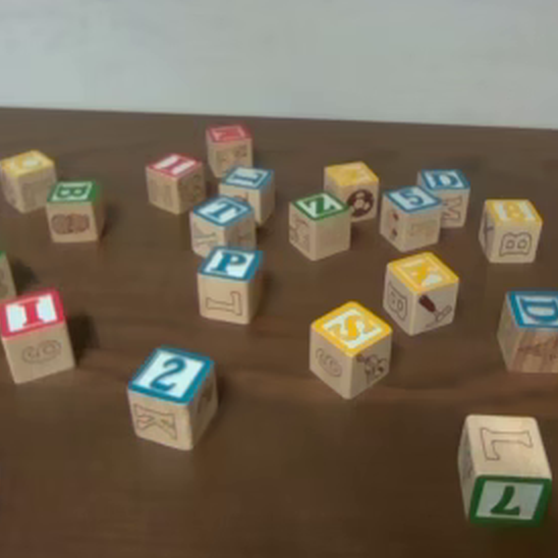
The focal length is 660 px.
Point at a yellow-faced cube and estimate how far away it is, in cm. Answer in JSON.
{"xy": [349, 335], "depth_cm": 31.1}
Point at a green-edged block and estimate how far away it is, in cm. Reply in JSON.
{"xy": [512, 497], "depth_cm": 25.5}
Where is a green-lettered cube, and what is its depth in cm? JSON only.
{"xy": [501, 451], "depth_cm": 25.5}
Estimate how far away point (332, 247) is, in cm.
42.0
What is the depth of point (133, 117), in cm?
61.0
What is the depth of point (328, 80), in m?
0.593
